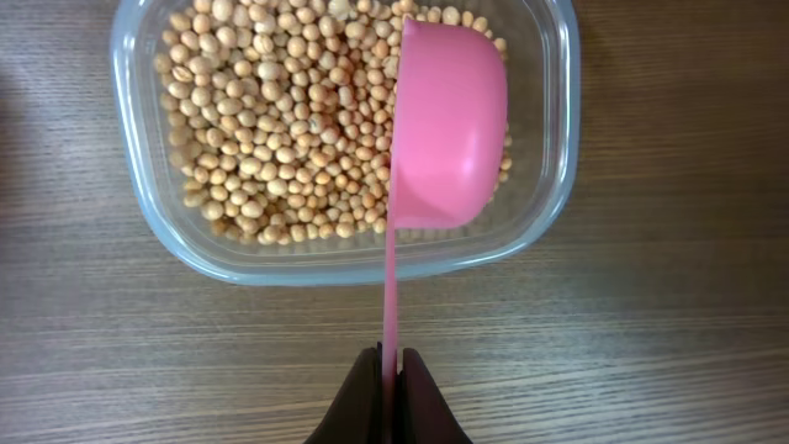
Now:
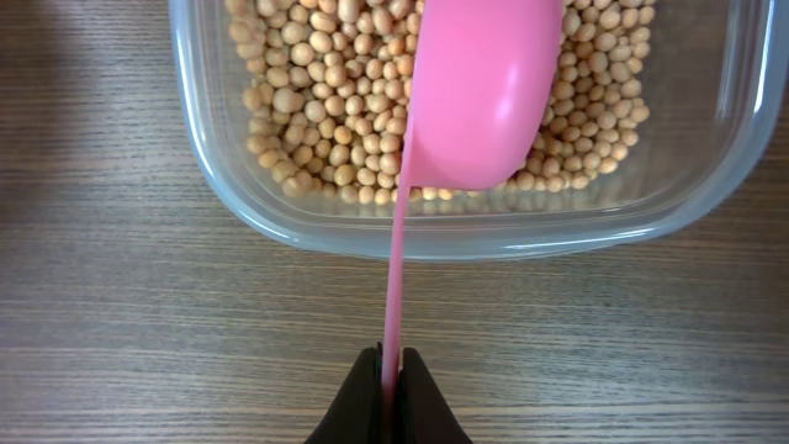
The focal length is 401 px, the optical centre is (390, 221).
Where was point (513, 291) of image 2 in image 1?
[426, 294]
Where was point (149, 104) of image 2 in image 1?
[97, 153]
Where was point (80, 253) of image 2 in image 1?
[38, 288]
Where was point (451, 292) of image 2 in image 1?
[375, 299]
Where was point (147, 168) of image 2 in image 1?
[98, 209]
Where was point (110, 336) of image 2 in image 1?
[72, 360]
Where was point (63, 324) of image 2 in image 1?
[25, 354]
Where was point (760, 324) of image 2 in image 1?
[619, 306]
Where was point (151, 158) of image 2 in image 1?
[101, 200]
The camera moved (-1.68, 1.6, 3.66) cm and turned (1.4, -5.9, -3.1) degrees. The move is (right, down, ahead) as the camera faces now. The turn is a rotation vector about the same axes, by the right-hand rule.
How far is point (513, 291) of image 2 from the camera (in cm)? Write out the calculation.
Same point in image 1: (426, 294)
Lens distortion: small
Without the rotation = (426, 294) rotated by (-1.4, 5.9, 3.1) degrees = (464, 308)
Shift in x = 464 - 513 = -49 px
Pixels from centre = 464 - 390 = 74 px
Depth = (focal length * move right - pixels from centre * move ahead) / shift = (401 * (-1.68) - 74 * 3.66) / (-49) = (-673.68 - 270.84) / (-49) = -944.52 / (-49) = 19.3 cm
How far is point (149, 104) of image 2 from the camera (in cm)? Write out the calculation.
Same point in image 1: (97, 153)
Lens distortion: small
Without the rotation = (97, 153) rotated by (-1.4, 5.9, 3.1) degrees = (161, 154)
Shift in y = 154 - 104 = 50 px
Pixels from centre = 154 - 221 = -67 px
Depth = (focal length * move down - pixels from centre * move ahead) / shift = (401 * 1.6 - (-67) * 3.66) / 50 = (641.6 - (-245.22)) / 50 = 886.82 / 50 = 17.7 cm
